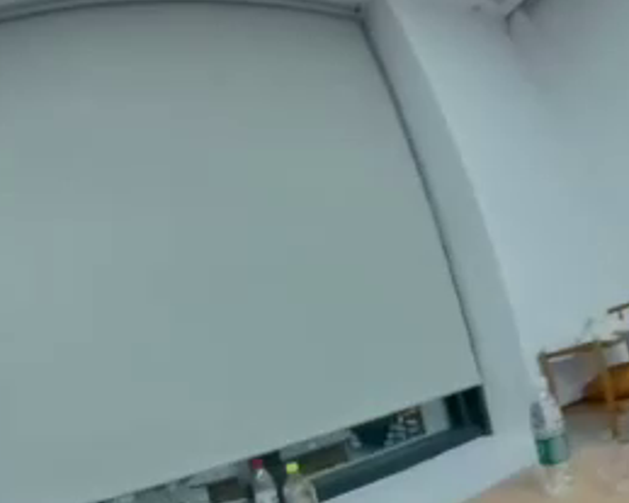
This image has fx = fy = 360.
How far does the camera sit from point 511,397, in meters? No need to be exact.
around 1.21 m
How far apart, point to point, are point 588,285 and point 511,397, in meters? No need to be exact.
around 0.73 m
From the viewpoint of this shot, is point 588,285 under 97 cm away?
no
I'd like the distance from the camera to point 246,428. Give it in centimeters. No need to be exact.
around 95 cm
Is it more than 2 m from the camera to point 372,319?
no
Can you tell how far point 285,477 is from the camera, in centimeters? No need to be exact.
around 92 cm
